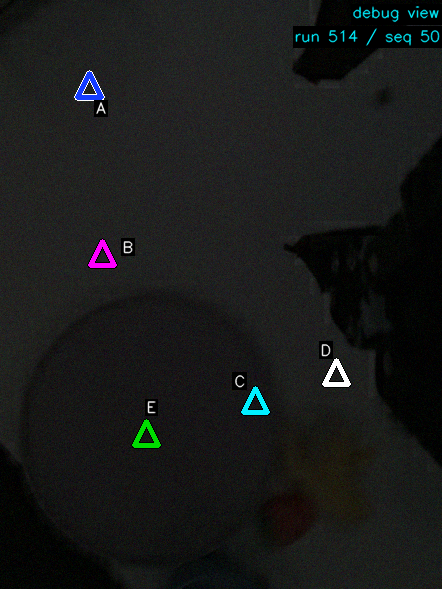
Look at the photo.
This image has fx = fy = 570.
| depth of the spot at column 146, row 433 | 524 mm |
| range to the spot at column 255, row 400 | 533 mm |
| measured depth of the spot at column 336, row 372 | 548 mm |
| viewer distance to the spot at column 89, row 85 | 544 mm |
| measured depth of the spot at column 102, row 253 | 552 mm |
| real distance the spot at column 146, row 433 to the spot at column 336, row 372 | 186 mm |
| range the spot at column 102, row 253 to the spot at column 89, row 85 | 164 mm |
